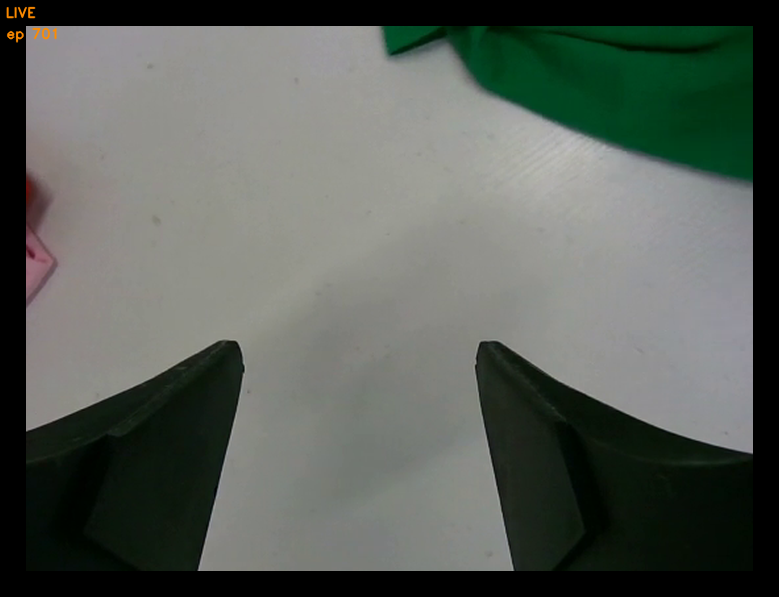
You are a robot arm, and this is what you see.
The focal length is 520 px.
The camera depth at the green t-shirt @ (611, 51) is 263 millimeters.
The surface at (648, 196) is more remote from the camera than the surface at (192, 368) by 160 millimeters.
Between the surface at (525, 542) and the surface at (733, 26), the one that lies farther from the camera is the surface at (733, 26).
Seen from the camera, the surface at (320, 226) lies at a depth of 318 millimeters.
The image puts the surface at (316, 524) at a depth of 354 millimeters.
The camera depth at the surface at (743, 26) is 247 millimeters.
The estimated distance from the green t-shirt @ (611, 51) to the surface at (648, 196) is 77 millimeters.
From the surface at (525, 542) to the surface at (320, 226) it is 244 millimeters.
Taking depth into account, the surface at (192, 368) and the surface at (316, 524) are 275 millimeters apart.
